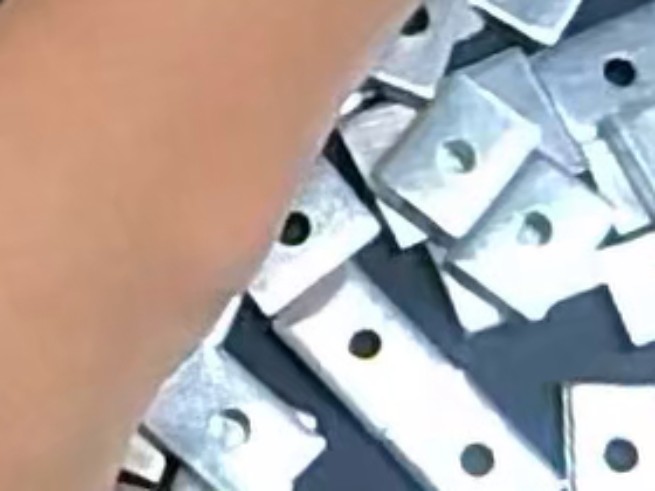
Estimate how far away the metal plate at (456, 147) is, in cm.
27.9
